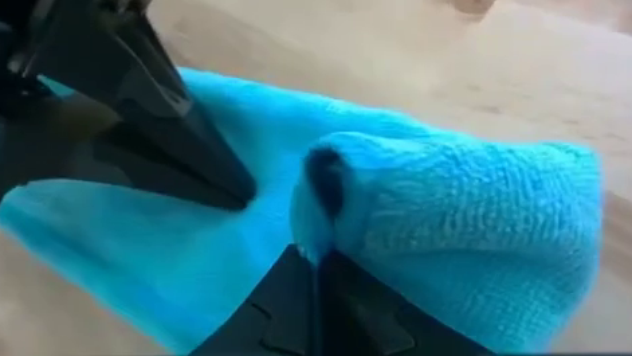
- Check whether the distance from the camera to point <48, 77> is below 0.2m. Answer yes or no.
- Yes.
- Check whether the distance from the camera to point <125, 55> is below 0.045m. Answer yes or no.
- No.
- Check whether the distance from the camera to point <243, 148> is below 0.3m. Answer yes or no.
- Yes.
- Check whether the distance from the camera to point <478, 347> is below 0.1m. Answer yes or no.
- Yes.
